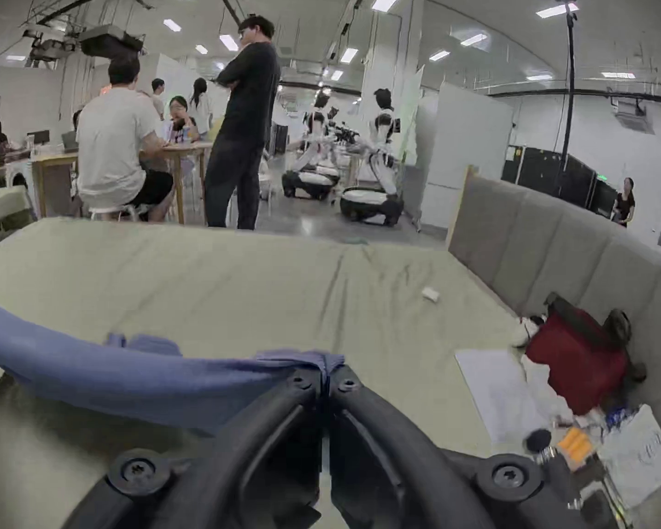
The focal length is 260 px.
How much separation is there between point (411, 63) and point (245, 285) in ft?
20.19

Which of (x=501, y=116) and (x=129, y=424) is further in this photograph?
(x=501, y=116)

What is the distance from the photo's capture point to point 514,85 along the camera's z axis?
522.8 centimetres

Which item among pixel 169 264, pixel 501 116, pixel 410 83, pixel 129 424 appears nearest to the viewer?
pixel 129 424

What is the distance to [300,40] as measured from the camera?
5.79 metres

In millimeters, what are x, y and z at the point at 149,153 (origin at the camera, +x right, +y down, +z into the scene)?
(-1054, -628, 1190)

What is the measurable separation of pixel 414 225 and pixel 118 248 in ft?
9.91

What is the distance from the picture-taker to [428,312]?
0.62 metres

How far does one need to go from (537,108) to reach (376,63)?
455.2 cm

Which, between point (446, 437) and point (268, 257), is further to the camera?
point (268, 257)

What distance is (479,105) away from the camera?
2324 millimetres

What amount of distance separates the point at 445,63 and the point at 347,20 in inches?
121.17

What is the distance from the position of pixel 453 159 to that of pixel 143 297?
3.10 m

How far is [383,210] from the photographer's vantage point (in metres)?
2.77

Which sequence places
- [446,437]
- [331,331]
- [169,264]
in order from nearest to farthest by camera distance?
[446,437]
[331,331]
[169,264]

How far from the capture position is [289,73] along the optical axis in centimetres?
649.0

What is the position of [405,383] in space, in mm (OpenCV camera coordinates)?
(129, 207, 417)

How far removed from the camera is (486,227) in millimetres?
810

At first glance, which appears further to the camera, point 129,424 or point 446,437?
point 446,437

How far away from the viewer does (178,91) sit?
5255 millimetres

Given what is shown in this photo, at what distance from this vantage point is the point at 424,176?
9.441 ft

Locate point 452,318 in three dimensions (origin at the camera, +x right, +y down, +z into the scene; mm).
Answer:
(307, 137, 608)

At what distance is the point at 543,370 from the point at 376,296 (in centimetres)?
43.9
